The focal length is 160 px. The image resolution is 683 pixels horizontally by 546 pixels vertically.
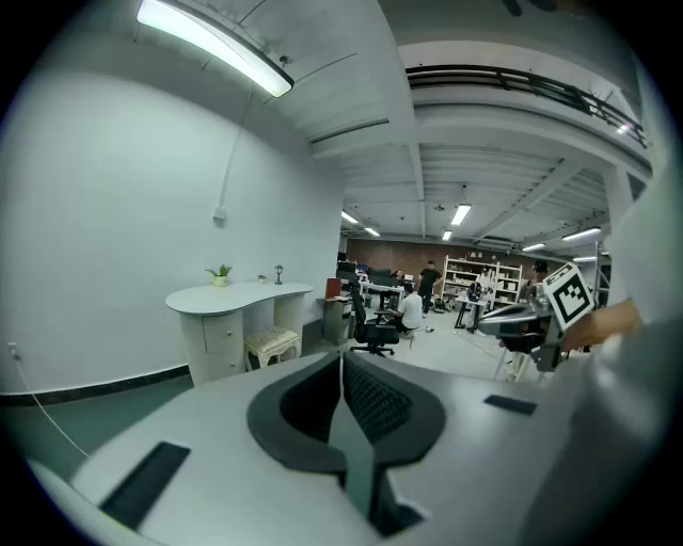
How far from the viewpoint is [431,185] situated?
2.516 m

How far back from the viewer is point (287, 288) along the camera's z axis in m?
1.397

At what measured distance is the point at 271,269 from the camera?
1681 millimetres

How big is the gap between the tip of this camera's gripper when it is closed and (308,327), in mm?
2447

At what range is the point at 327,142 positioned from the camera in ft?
5.744

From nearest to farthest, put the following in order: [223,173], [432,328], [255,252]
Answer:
[223,173] < [255,252] < [432,328]

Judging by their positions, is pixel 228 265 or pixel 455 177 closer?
pixel 228 265

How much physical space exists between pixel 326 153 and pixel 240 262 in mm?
1713

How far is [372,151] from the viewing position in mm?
1959

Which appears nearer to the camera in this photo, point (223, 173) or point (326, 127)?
point (223, 173)

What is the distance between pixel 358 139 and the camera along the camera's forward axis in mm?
1559

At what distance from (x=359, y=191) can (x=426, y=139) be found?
7.115ft

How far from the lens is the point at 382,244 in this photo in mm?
5546

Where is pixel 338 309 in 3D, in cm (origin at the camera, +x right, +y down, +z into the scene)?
(-6.3, 56.9, 244.9)

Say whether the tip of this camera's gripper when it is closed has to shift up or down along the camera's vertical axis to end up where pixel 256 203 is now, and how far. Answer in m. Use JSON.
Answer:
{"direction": "up", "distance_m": 0.744}

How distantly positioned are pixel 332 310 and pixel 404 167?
8.491ft

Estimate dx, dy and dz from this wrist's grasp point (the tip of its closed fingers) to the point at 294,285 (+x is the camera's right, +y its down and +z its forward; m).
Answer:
(-0.503, 0.069, 1.474)

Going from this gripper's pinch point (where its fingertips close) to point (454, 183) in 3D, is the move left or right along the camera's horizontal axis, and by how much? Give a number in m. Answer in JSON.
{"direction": "right", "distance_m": 1.938}

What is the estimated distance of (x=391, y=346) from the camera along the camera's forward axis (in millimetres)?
2573

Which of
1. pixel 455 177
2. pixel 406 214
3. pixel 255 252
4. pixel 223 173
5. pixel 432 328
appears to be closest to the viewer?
pixel 223 173

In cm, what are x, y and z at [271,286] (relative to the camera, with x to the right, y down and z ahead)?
(-65.3, 12.1, 139.8)

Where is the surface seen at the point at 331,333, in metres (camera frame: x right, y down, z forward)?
(-0.190, 0.990, 2.540)

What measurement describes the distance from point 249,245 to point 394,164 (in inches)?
92.82

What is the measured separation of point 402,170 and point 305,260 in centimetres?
212.9

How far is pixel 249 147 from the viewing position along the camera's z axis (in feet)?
3.844

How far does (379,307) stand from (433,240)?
2.984m

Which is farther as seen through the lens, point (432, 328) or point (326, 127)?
point (432, 328)
